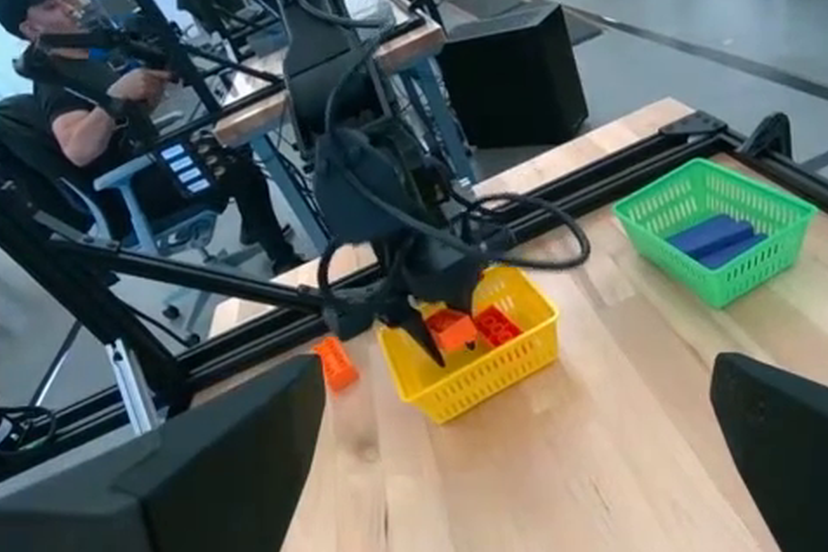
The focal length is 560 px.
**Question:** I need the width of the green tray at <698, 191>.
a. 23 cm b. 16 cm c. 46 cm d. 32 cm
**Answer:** b

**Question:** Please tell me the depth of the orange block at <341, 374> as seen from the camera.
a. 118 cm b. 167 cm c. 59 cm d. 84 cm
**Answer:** c

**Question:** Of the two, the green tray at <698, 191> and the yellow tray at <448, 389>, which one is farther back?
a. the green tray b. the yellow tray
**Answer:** a

